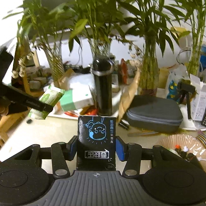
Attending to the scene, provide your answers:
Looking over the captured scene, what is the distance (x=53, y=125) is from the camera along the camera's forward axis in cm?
47.1

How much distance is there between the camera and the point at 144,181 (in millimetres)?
47

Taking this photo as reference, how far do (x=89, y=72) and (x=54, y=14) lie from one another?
0.541m

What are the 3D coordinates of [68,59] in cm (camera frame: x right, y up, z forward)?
(-35.0, 45.4, 113.3)

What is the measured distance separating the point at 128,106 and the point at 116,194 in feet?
1.234

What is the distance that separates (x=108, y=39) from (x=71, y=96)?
0.269 metres

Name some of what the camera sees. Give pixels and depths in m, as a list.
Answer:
- grey zip case (153, 112): 0.379 m
- black tissue pack (97, 139): 0.126 m

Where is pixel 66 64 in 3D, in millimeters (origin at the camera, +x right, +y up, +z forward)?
(-358, 395, 1120)

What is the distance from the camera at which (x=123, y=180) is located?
4.9 cm

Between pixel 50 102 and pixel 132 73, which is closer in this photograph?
pixel 50 102

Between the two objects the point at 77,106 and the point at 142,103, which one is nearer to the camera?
the point at 142,103

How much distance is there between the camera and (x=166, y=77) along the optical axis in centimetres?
64.0

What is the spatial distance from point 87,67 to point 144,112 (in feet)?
2.112

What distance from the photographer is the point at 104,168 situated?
4.50 inches

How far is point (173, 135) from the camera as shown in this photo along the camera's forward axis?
1.155 ft

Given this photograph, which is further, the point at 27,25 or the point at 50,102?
the point at 27,25

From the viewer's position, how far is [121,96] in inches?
19.21

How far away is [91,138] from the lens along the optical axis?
126 mm
